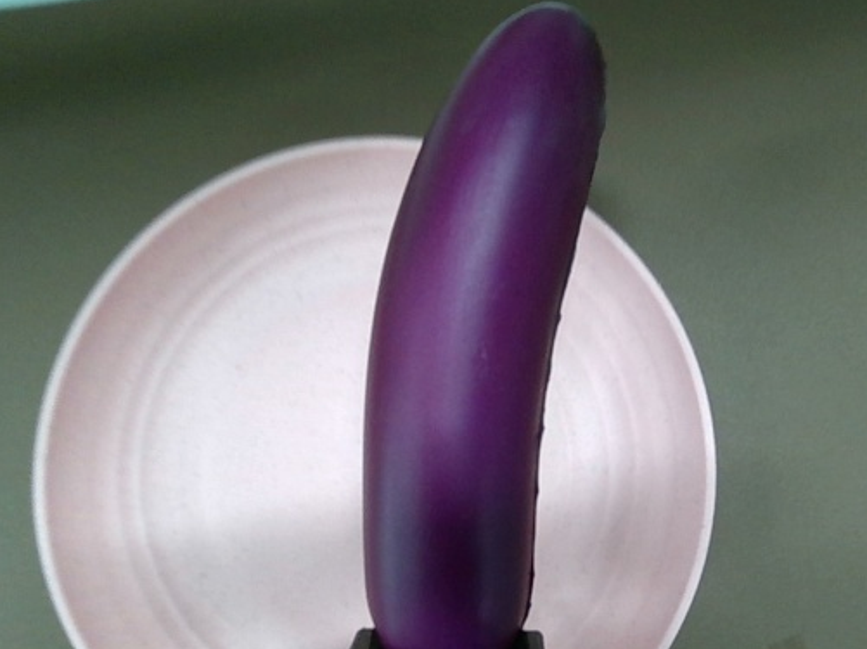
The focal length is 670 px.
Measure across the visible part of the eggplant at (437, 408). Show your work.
Real span ≈ 3.2 cm
Opposite edges: (365, 398), (540, 423)
Span in the image = √((540 − 365)² + (423 − 398)²) = 177 px
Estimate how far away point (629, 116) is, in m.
0.23
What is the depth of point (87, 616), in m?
0.19
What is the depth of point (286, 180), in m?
0.21
